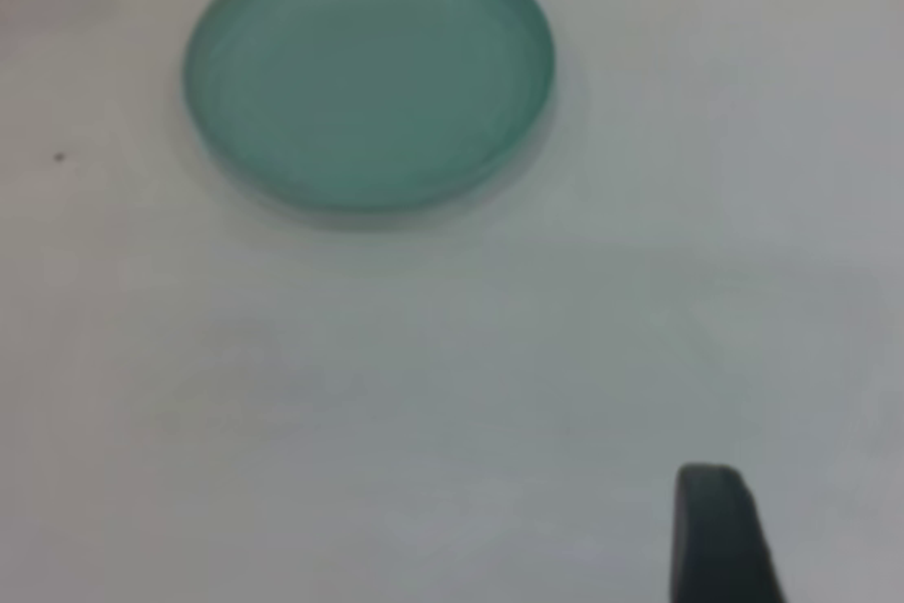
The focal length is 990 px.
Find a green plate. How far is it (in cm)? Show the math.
Position in the image: (370, 66)
Opposite edges: (183, 72), (554, 72)
Apparent size = 554 - 183 = 371 px
Physical size ≈ 20.2 cm
Depth = focal length × physical size / apparent size = 990 × 20.2 / 371 = 53.9 cm
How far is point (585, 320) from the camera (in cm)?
48.3
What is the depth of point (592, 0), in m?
0.593
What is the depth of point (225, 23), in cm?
56.5
